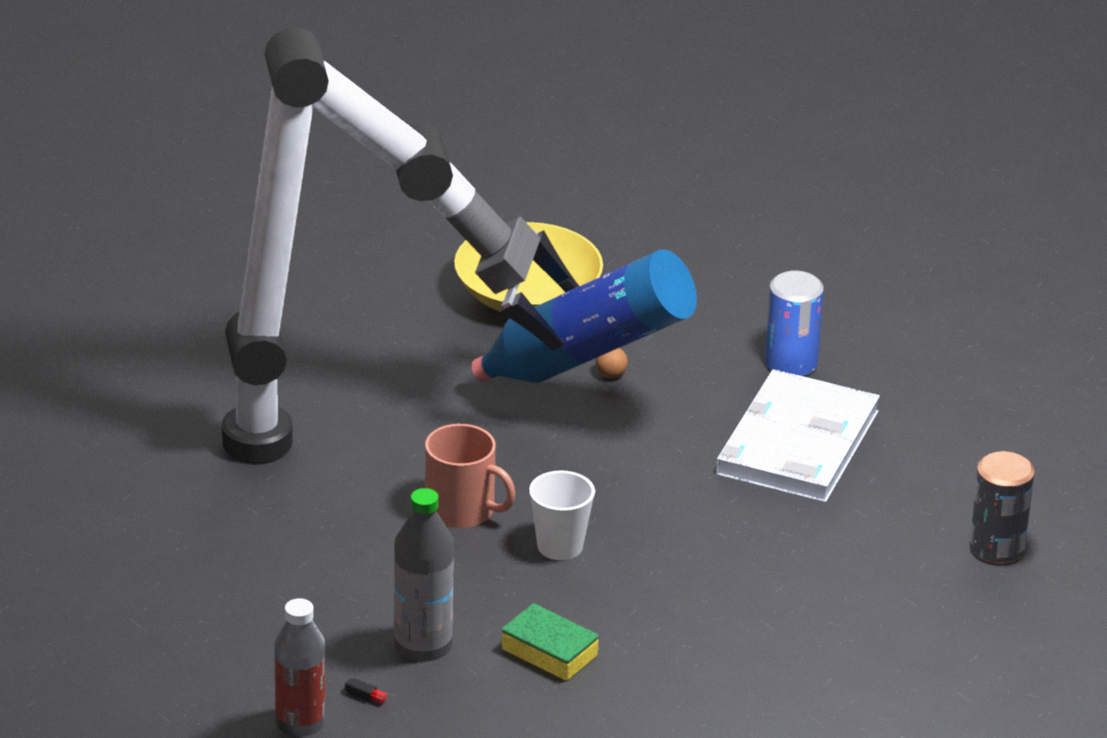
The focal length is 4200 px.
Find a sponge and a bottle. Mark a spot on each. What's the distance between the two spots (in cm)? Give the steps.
Sponge: at (549, 641), depth ≈ 476.6 cm
Bottle: at (595, 320), depth ≈ 502.6 cm
Gap in the image plane ≈ 37.2 cm
Depth gap = 502.6 - 476.6 = 26.0 cm
Distance = √(gap in the image plane² + depth gap²) = √(37.2² + 26.0²) = 45.4 cm
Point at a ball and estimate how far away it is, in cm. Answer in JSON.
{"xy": [612, 364], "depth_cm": 522.1}
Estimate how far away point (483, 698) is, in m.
4.728
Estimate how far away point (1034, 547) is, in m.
4.985
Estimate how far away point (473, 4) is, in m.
5.994
